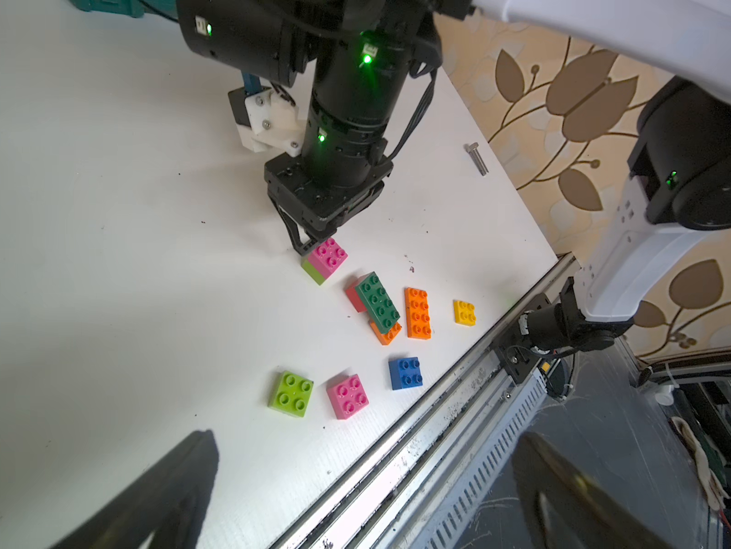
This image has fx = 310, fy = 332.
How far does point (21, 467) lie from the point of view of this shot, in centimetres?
~20.1 cm.
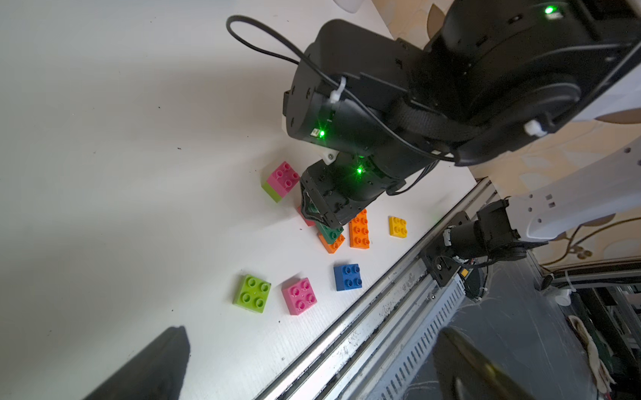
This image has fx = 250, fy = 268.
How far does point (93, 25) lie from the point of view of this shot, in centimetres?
~29.5 cm.
